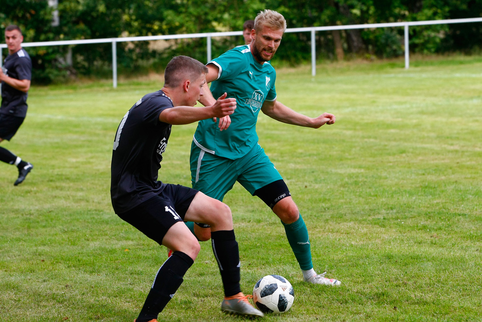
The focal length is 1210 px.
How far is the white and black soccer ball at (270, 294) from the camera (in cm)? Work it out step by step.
Edges: (252, 293), (294, 293)
Actual span ~ 28.5 cm
Apparent span = 294 - 252 = 42 px
Depth = focal length * actual span / apparent span = 1210 * 28.5 / 42 = 821.1 cm
